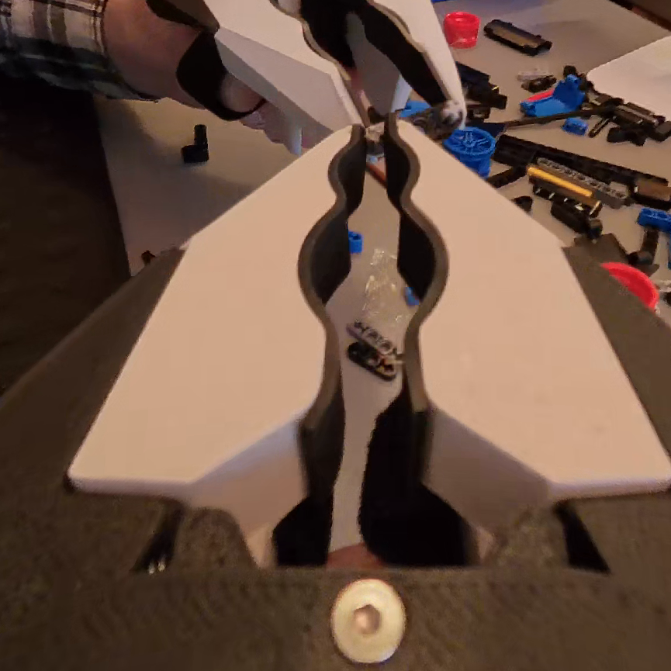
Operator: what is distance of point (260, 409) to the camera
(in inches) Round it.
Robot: Looks like 3 inches.
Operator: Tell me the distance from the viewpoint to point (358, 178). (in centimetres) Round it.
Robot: It's 12 centimetres away.
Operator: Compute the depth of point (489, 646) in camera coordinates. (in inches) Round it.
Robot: 2 inches, roughly.
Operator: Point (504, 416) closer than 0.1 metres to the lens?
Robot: Yes.
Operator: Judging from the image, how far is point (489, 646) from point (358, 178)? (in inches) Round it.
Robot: ~4 inches
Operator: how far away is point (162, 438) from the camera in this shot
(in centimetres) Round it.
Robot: Depth: 7 centimetres.
